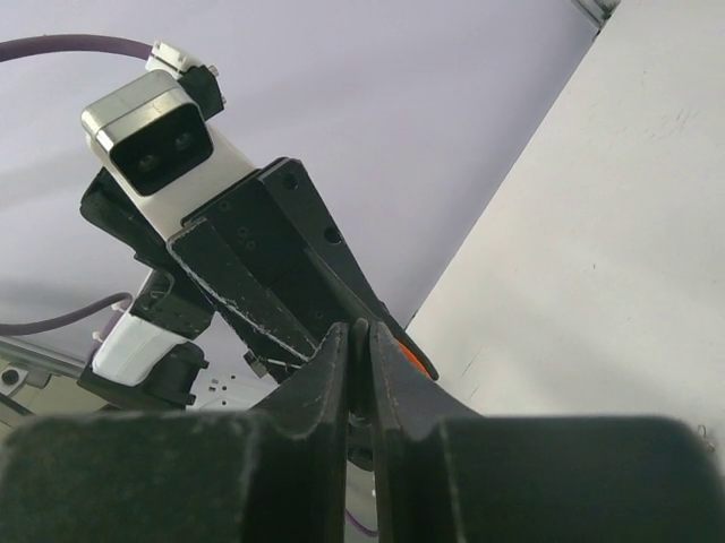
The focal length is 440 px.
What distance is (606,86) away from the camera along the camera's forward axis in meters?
0.656

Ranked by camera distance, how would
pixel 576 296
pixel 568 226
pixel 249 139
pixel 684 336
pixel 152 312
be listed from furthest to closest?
pixel 249 139, pixel 568 226, pixel 576 296, pixel 684 336, pixel 152 312

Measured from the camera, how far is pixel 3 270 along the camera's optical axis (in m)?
0.707

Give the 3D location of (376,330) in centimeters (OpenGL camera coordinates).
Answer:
(0.4, -1.6, -12.9)

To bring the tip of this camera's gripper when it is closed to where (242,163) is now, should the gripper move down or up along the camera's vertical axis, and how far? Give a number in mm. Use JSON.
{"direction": "up", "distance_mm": 73}

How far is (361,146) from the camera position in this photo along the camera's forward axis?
78.2 centimetres

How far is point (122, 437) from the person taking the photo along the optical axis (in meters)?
0.033

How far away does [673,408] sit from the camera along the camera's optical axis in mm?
387

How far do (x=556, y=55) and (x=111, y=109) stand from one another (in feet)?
2.786

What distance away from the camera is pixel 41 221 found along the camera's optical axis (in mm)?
692

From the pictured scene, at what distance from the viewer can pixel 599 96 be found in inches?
26.00

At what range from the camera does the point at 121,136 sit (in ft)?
0.550

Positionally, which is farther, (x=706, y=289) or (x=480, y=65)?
(x=480, y=65)

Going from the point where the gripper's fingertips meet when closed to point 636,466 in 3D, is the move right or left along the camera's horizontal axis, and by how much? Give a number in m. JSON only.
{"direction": "right", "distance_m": 0.021}

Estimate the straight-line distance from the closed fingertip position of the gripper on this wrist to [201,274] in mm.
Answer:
83

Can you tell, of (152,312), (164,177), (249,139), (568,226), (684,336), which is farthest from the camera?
(249,139)

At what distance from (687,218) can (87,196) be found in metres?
0.535

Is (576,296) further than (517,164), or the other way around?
(517,164)

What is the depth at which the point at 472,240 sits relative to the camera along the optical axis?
78.5 centimetres

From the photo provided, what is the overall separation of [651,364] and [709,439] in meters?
0.466

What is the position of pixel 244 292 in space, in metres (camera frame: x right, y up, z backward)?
(-0.053, -0.007, -0.194)

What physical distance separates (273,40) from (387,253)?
16.51 inches

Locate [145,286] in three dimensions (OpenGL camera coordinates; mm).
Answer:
(-165, -7, -332)

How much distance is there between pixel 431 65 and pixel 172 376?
0.638 meters

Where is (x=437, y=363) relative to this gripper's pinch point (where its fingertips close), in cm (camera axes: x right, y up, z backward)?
(12.1, -12.2, -56.4)

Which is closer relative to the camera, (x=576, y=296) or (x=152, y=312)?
(x=152, y=312)

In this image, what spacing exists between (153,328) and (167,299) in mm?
73
